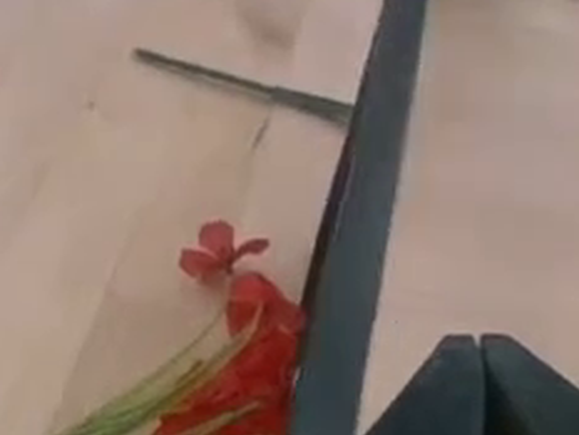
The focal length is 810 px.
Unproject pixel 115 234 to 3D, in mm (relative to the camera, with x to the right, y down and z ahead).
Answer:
(-78, 8, 380)

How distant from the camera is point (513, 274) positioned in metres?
0.197

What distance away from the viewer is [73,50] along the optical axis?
0.468 meters

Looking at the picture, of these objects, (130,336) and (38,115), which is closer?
(130,336)

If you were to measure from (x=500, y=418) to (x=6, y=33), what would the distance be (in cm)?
44.3

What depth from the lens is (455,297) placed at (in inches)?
7.47

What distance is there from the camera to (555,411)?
0.077 m

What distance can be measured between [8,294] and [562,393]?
12.03 inches

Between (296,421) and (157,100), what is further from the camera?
(157,100)

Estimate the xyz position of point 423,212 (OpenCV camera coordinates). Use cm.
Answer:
(3.5, -0.1, 20.7)

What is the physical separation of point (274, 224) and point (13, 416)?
14.5cm

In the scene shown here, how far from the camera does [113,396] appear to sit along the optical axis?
321 millimetres

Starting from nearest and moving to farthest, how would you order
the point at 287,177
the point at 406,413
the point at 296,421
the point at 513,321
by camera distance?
1. the point at 406,413
2. the point at 296,421
3. the point at 513,321
4. the point at 287,177

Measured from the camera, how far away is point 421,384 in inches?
3.42

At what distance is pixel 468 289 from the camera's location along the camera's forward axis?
19.2 centimetres

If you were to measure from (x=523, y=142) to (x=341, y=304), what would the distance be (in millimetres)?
115

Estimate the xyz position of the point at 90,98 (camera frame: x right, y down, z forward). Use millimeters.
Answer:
(-103, -62, 443)

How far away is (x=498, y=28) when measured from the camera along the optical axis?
27.4 cm

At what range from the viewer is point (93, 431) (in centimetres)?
29.8

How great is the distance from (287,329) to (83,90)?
186 mm

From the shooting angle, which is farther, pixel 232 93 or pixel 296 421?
pixel 232 93

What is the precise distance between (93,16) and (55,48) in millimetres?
38

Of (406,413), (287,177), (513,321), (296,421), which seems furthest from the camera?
(287,177)
